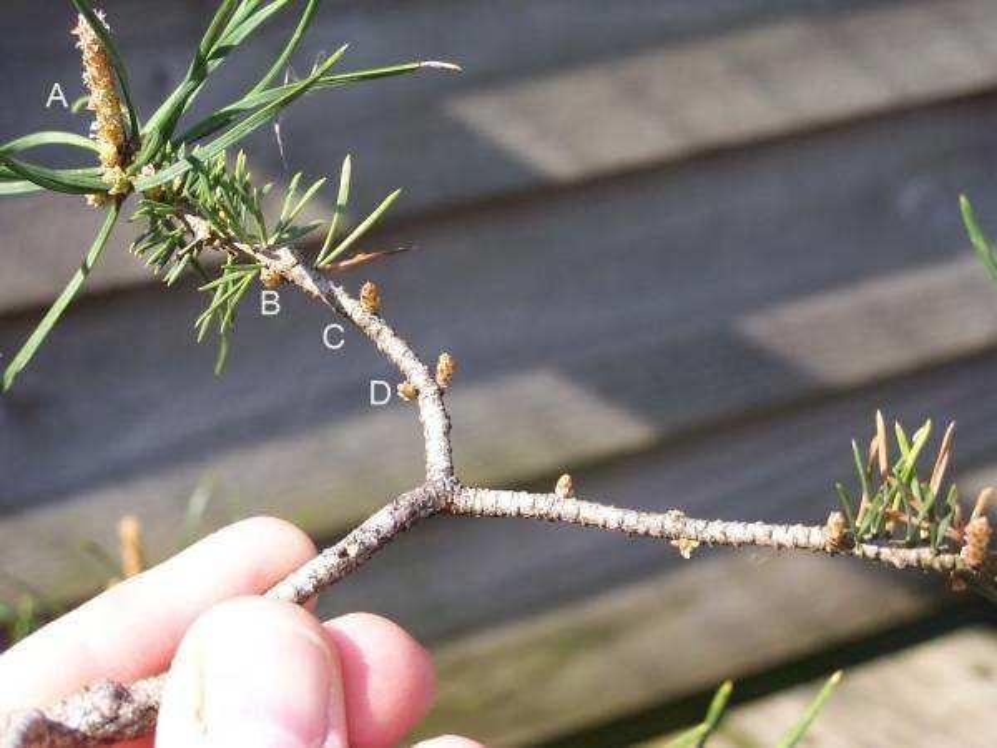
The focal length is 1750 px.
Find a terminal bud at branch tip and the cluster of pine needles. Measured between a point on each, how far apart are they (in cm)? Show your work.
Terminal bud at branch tip: pixel (103, 108), depth: about 19.8 cm
Cluster of pine needles: pixel (913, 496), depth: about 20.3 cm
Offset across the image: about 10.2 cm
Depth offset = 20.3 - 19.8 = 0.5 cm
Distance = sqrt(offset across the image^2 + depth offset^2) = sqrt(10.2^2 + 0.5^2) = 10.2 cm
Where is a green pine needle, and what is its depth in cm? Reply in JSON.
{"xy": [359, 230], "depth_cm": 21.8}
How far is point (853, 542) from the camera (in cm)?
18.6
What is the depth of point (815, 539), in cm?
18.5
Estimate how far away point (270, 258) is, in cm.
21.3
